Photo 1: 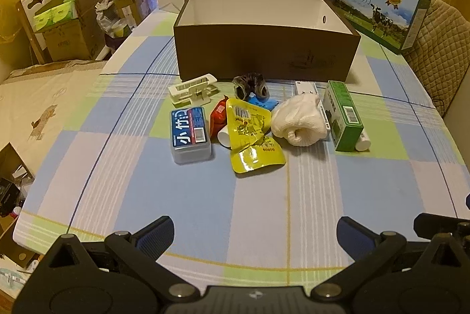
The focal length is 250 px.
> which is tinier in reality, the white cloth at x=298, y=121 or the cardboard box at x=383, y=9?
white cloth
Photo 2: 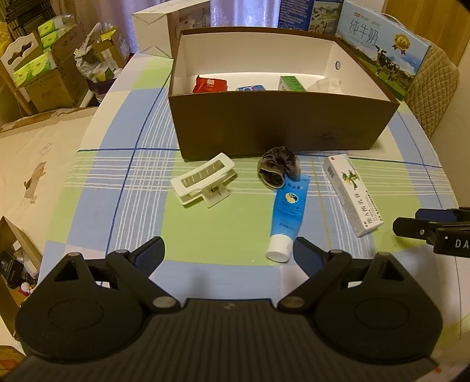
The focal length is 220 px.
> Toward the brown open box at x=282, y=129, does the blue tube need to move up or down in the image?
up
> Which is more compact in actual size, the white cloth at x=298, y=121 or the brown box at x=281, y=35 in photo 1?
white cloth
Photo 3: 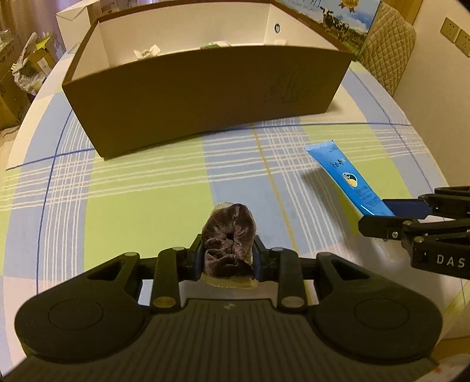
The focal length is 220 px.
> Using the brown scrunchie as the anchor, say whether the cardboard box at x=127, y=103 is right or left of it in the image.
left
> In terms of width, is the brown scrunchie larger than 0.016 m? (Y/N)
Y
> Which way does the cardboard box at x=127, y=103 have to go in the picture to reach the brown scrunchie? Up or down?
down
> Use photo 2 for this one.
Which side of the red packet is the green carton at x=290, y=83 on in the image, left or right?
right
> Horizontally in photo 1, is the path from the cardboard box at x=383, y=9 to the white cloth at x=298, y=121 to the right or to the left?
left
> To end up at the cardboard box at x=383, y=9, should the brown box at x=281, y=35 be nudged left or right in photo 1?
right
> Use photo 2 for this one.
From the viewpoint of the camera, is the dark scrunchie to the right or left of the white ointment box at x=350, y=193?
left
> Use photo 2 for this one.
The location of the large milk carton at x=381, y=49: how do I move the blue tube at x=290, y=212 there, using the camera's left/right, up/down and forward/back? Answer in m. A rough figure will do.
right by 0.35 / up by 0.41 / forward by 0.13
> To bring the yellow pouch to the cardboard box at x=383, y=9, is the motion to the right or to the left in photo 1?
right
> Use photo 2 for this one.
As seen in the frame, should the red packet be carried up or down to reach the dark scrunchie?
down
